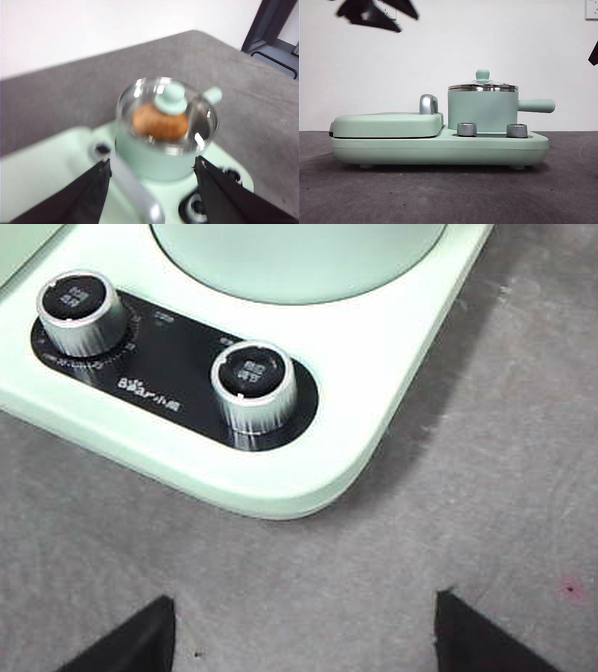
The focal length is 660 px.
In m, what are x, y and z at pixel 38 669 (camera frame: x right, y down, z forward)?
(-0.109, 0.093, 0.276)

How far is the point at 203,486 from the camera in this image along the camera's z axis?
262 mm

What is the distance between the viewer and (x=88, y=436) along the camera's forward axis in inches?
10.98

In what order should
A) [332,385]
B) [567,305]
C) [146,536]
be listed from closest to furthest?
[332,385] → [146,536] → [567,305]

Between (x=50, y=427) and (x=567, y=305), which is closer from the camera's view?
(x=50, y=427)

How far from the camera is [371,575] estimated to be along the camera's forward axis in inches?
11.55

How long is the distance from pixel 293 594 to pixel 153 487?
87mm

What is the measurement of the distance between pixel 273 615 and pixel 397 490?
0.084 metres

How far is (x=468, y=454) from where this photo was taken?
0.324 meters

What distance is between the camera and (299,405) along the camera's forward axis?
273mm

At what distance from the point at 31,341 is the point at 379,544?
18.0 centimetres

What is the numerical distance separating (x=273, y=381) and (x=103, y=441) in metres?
0.077

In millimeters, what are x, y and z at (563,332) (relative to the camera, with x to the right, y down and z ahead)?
(145, -63, 362)

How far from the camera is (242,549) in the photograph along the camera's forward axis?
30.1 centimetres

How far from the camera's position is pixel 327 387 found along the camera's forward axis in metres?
0.279

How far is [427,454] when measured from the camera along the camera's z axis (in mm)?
324

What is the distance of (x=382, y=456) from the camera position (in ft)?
1.066

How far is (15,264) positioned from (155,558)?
0.496 ft

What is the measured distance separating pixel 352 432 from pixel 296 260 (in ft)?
0.257

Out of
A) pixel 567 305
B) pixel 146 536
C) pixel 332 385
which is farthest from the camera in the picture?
pixel 567 305

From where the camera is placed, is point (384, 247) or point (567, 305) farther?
point (567, 305)

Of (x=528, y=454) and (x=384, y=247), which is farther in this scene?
(x=528, y=454)

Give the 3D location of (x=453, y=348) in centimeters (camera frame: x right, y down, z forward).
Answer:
(8.5, -5.4, 35.9)
